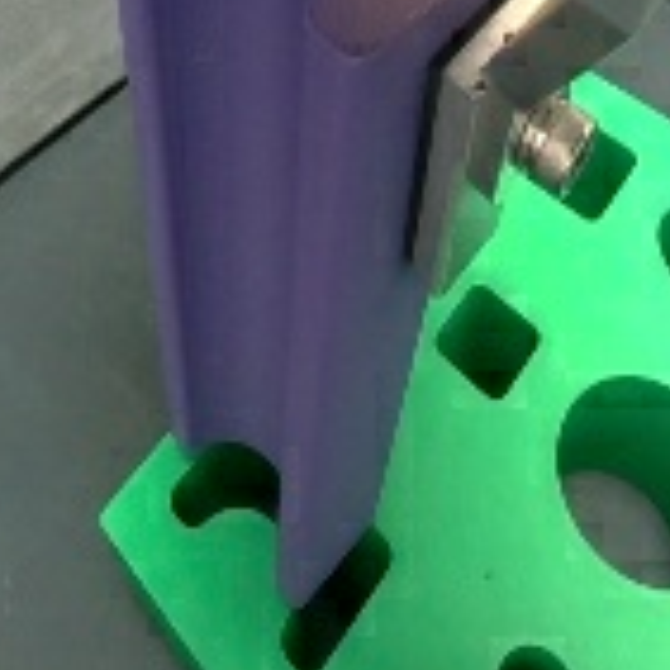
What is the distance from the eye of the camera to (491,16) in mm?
111

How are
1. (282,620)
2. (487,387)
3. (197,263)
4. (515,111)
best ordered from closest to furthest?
(515,111) → (197,263) → (282,620) → (487,387)

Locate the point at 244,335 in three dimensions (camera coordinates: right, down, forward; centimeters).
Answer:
(-2.5, 0.0, 20.2)

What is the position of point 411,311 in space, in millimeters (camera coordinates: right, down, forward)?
(16, -4, 160)

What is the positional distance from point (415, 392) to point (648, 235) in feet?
0.320

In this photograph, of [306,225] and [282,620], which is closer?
[306,225]

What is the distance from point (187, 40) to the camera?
0.146 m

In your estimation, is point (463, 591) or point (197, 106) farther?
point (463, 591)

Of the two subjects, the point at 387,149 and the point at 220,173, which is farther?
the point at 220,173

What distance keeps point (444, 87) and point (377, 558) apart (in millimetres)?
147

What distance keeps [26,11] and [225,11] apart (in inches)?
10.37

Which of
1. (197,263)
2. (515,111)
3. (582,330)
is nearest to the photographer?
(515,111)

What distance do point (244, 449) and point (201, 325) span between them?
0.208 feet

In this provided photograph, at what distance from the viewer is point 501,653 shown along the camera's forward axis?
8.22 inches

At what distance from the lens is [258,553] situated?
0.222 meters

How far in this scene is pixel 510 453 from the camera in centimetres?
23.4

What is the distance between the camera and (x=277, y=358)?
0.667 ft

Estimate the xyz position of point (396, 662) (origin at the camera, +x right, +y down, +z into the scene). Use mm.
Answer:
(16, 66, 208)

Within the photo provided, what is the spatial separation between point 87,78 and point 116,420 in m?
0.150

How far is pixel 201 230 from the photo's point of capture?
180 millimetres

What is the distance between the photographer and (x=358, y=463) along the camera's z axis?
0.186 m

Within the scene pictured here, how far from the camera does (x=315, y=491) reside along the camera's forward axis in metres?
0.173

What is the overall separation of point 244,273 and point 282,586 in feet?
0.223
